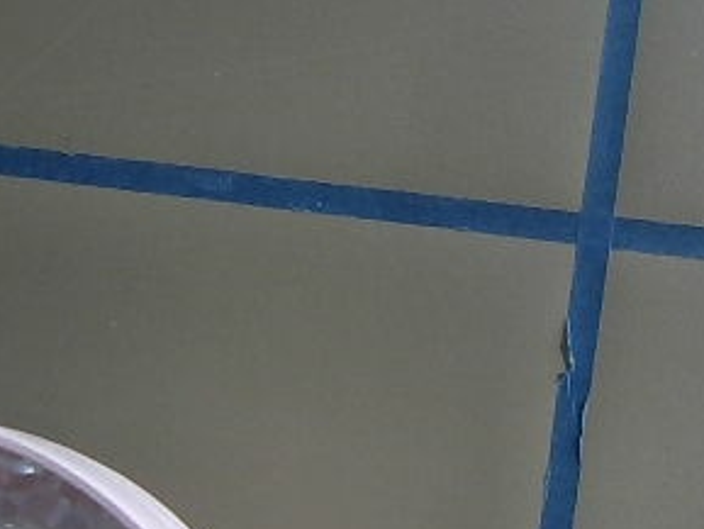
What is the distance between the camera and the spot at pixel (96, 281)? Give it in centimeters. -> 38
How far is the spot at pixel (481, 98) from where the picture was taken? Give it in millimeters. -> 354
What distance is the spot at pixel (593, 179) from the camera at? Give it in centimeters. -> 34
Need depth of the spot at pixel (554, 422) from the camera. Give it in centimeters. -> 34
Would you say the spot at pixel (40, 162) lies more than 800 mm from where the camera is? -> No.
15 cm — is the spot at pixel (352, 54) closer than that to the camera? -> No.
